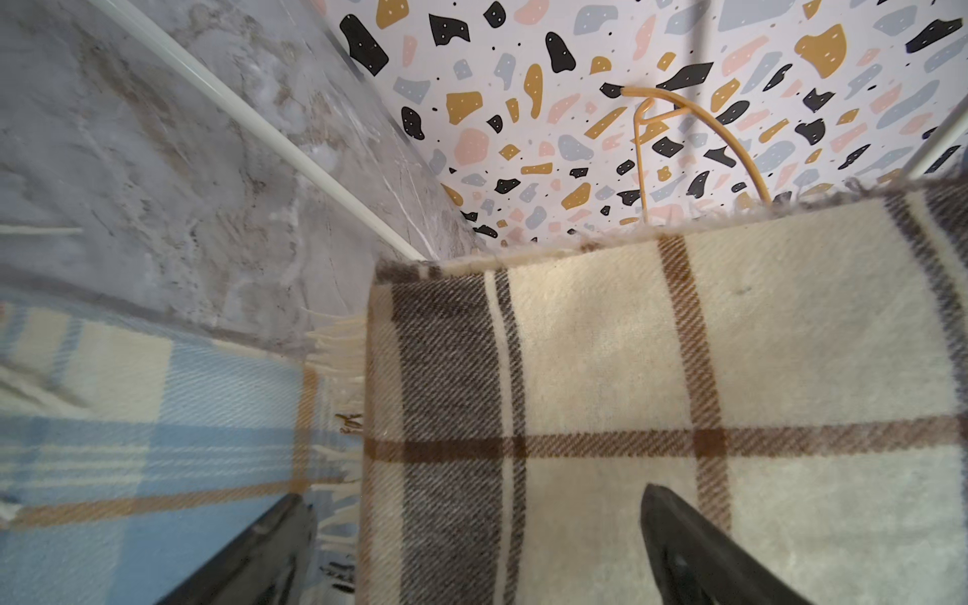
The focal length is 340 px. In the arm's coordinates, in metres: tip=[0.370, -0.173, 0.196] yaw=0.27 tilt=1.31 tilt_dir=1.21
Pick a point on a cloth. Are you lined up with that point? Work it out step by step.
Cloth: pixel (136, 484)
Going straight down, the gripper lands at: (159, 498)
Offset right in the picture ≈ -0.010 m
Offset up in the picture ≈ 0.006 m
Picture right, in the arm's axes = (cos(yaw), sin(yaw)) = (cos(0.27), sin(0.27)) = (0.964, 0.267)
Picture up, in the arm's axes = (-sin(yaw), cos(yaw)) = (-0.267, 0.964)
Move = offset right × picture right + offset up × picture up = -0.010 × (0.964, 0.267) + 0.006 × (-0.267, 0.964) = (-0.011, 0.003) m
New position = tip + move = (0.370, -0.173) + (-0.011, 0.003) = (0.359, -0.170) m
Length of the move = √((-0.011)² + 0.003²) = 0.011 m
Lined up (within 0.02 m)? 0.011 < 0.02, so yes
